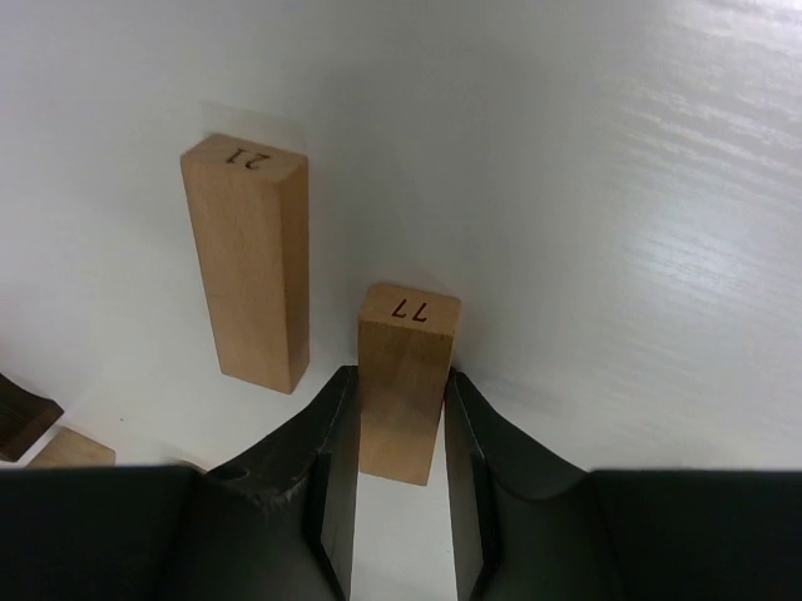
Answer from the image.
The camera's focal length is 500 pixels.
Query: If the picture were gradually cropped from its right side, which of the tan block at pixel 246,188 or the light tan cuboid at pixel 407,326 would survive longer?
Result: The tan block
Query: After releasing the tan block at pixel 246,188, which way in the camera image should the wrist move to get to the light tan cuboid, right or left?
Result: Right
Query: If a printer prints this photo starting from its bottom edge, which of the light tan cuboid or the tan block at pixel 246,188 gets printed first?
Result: The light tan cuboid
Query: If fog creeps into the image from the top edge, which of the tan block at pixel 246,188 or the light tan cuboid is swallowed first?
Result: The tan block
